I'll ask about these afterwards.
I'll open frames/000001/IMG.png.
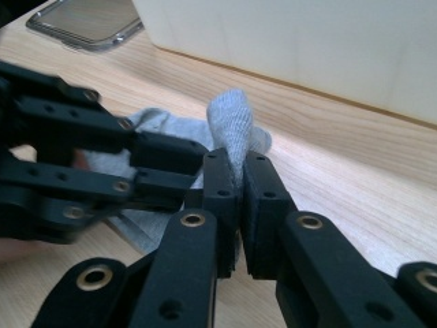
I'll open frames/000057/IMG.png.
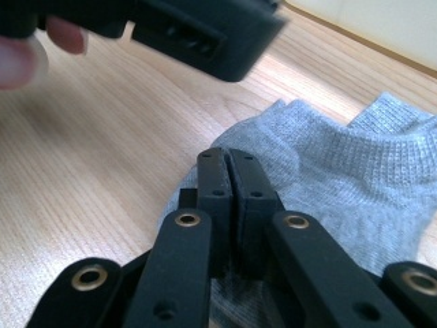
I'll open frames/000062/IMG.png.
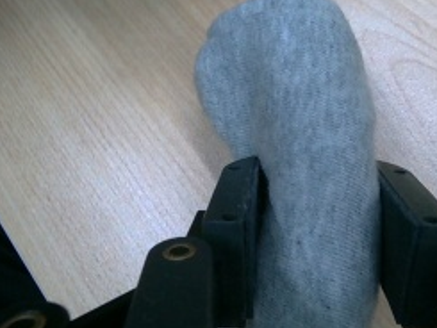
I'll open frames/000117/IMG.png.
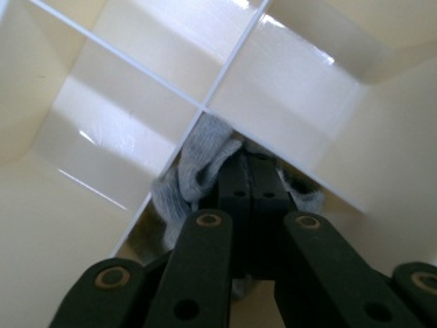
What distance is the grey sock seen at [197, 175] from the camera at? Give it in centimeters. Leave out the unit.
9.1
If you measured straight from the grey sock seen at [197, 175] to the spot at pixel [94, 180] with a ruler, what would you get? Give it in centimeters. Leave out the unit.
6.3
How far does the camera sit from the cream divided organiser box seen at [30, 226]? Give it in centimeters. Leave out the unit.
9.9
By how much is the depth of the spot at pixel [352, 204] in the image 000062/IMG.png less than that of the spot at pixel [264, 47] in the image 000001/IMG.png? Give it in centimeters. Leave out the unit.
12.3
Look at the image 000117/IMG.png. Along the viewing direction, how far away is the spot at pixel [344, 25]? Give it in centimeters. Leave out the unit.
12.0
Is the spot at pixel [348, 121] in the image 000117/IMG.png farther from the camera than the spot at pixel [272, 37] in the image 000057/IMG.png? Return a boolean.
true
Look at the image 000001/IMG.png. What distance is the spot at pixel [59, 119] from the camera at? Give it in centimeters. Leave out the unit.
11.7
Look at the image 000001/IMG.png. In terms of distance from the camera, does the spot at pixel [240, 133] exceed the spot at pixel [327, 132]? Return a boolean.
false
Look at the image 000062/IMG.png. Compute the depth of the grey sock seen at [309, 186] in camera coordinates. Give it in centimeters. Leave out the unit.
7.4
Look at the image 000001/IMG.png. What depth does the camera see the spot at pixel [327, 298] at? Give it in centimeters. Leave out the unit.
5.0
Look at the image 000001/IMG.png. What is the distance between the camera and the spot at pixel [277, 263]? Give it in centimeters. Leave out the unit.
7.7
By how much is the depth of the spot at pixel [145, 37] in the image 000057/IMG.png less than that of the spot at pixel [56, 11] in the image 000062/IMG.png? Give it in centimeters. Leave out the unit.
8.3
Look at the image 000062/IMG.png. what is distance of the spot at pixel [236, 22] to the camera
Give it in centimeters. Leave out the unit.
8.7
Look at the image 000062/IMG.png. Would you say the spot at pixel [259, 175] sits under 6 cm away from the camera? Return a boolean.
false
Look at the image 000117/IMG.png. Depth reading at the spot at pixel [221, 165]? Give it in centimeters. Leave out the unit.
9.1
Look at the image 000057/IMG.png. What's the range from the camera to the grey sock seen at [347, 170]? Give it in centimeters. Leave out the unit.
10.3
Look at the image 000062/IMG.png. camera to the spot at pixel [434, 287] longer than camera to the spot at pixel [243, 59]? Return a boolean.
false
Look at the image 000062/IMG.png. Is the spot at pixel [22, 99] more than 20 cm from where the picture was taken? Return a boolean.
false
